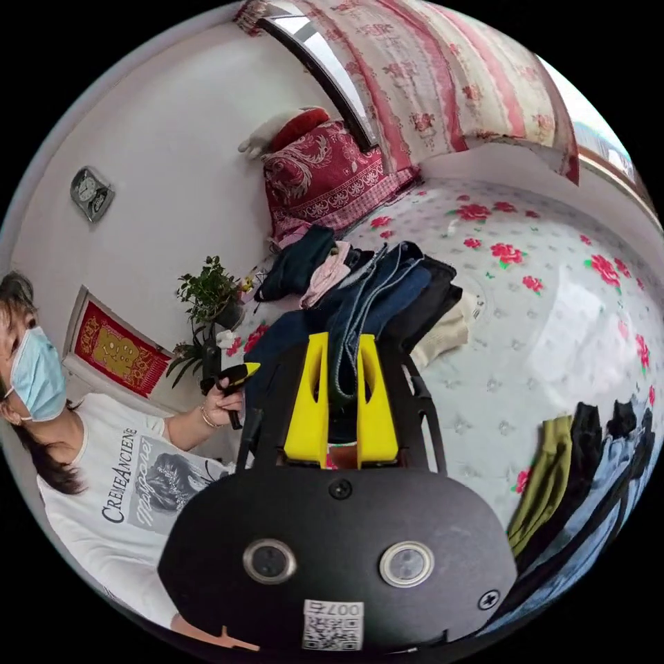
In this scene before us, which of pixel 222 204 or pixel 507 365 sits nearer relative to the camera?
pixel 507 365

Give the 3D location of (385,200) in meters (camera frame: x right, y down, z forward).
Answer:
(0.327, -0.858, 1.010)

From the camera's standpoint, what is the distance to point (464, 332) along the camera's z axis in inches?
15.52

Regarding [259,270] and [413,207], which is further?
[259,270]

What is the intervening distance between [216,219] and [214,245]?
0.172 m

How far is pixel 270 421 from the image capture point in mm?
69

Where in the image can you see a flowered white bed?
(553,332)

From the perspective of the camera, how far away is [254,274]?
1.205 meters

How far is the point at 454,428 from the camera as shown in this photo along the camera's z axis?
1.156ft

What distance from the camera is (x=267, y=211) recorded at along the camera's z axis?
1.117 meters

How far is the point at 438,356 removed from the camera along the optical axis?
0.456 metres

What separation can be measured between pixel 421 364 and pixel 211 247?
137.4 cm

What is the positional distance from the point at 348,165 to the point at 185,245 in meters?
1.107

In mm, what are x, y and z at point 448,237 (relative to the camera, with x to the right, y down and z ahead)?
(476, -417, 657)

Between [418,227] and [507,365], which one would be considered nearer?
[507,365]

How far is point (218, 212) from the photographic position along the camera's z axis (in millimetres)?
965

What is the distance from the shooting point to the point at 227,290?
3.040 ft

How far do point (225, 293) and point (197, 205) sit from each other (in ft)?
2.107
